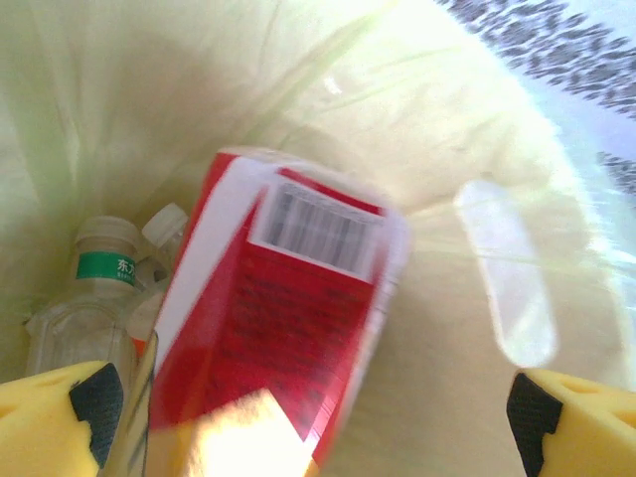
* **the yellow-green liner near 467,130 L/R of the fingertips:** right
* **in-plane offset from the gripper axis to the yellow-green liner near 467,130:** right by 6.4 centimetres and up by 4.2 centimetres
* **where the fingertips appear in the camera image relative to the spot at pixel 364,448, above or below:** above
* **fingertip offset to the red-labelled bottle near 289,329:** left by 0.7 centimetres, up by 0.5 centimetres and forward by 1.4 centimetres
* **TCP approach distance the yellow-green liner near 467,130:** 9.9 centimetres
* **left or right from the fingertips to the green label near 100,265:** left
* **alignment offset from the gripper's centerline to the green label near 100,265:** left by 14.0 centimetres and down by 5.4 centimetres
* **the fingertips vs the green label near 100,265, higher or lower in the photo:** lower
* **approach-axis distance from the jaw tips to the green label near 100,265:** 15.1 centimetres
